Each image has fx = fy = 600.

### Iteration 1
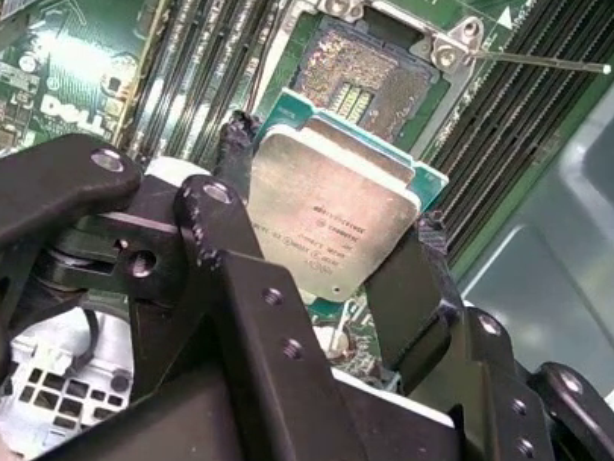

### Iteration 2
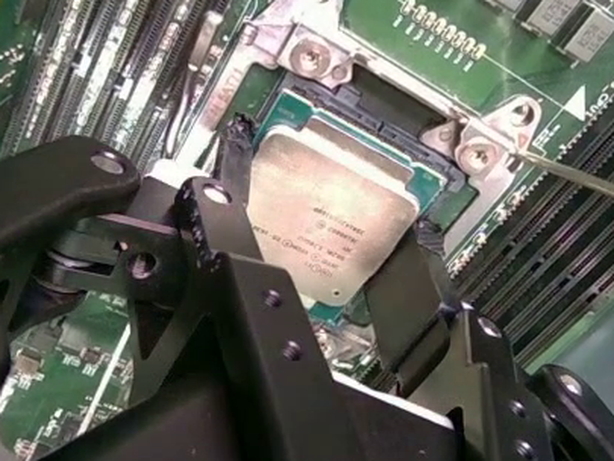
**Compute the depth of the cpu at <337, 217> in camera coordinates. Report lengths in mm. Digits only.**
145

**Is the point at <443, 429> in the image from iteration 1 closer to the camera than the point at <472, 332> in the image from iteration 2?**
Yes.

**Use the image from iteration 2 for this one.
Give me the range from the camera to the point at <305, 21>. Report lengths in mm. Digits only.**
131

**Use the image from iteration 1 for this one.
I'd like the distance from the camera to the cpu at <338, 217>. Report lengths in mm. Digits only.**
147

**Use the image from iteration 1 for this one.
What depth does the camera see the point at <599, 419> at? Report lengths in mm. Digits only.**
110

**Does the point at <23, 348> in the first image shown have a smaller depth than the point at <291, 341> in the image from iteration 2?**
No.

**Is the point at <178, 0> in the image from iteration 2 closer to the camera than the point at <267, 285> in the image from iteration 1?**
No.

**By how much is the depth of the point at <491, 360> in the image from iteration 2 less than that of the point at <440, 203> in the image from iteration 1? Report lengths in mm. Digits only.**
159

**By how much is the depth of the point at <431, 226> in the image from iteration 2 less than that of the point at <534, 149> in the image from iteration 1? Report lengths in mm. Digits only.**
102

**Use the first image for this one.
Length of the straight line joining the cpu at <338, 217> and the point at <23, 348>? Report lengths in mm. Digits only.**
255

